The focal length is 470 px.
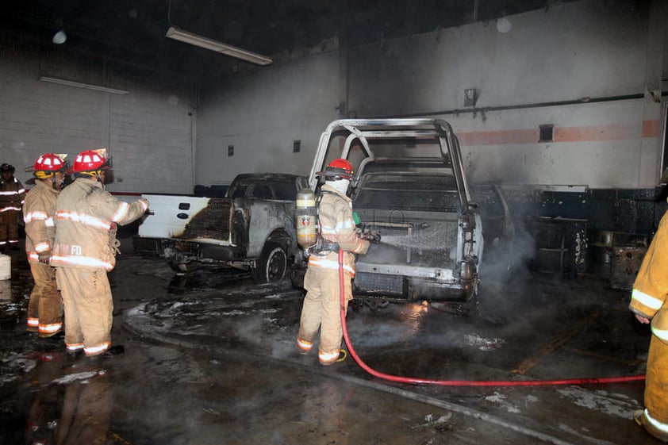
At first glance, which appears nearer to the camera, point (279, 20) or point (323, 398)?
point (323, 398)

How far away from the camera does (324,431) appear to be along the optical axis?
2949 mm

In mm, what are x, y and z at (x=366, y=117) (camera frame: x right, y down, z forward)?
(879, -2815, 12477)

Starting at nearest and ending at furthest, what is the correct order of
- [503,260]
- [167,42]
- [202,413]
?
[202,413]
[503,260]
[167,42]

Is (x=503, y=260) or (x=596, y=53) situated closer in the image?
(x=503, y=260)

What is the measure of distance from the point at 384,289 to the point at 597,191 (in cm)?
673

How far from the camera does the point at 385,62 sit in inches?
480

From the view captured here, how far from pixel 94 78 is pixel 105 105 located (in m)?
0.84

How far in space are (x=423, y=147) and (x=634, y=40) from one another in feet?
15.6

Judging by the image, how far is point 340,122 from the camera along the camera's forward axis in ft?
17.4

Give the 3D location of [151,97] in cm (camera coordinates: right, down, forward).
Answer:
(-605, -412, 1548)

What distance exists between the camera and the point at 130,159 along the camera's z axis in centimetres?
1495

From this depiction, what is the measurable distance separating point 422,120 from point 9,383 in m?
4.26

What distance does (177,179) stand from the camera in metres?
16.5

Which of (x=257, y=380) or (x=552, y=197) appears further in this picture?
(x=552, y=197)

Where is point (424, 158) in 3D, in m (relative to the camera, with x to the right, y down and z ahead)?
(1.13, -0.80, 5.80)

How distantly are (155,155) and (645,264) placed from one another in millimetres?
15283

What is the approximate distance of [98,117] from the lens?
46.5 feet

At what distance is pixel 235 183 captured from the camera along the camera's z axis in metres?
8.15

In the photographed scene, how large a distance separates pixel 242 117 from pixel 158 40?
340cm

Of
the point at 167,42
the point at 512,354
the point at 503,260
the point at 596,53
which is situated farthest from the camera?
the point at 167,42

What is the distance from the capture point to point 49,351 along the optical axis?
4.28m

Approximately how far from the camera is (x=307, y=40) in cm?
1348
